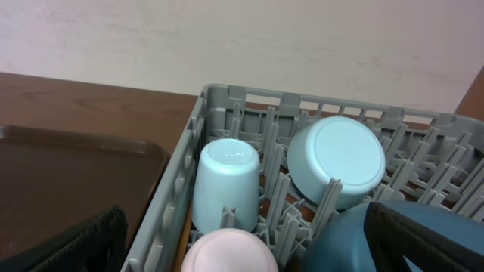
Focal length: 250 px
How far away from the fingertips is the light blue cup near (229,165) in cm? Just the number.
12.5
